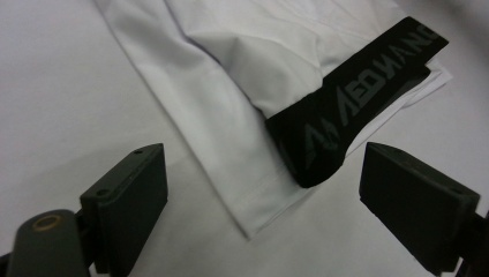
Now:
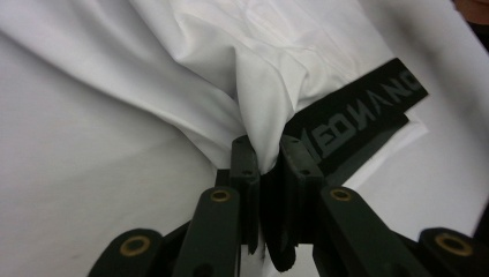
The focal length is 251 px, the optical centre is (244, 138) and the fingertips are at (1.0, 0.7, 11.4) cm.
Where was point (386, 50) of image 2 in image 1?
[399, 10]
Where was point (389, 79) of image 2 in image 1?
[407, 33]
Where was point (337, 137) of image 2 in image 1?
[368, 90]
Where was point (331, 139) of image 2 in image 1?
[364, 91]
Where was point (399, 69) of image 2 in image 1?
[415, 24]
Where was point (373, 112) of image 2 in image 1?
[398, 62]
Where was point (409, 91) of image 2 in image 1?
[430, 41]
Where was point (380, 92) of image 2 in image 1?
[401, 46]
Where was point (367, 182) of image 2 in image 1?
[397, 122]
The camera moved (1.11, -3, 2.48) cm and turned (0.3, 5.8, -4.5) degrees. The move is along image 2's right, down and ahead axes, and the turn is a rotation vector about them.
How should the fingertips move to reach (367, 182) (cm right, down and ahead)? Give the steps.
Same point in image 1: (397, 122)
Lens distortion: small
With the camera's turn undone = (397, 122) rotated by (-0.3, -5.8, 4.5) degrees = (365, 135)
Parallax in y = 135 - 182 = -47 px
Pixels from centre = 135 - 138 = -3 px
Depth = (focal length * move down - pixels from centre * move ahead) / parallax = (251 * (-3) - (-3) * 2.48) / (-47) = (-753 - (-7.44)) / (-47) = -745.56 / (-47) = 15.9 cm
Right of the camera = (x - centre x) * depth / focal length = (367 - 244) * 15.9 / 251 = 7.8 cm
Down from the camera = (y - centre y) * depth / focal length = (182 - 138) * 15.9 / 251 = 2.8 cm
Offset = (right, down, depth) - fingertips = (7.8, 2.8, 15.9) - (1.0, 0.7, 11.4) = (6.8, 2.1, 4.5) cm
If I closed now, would that point be between the fingertips? no
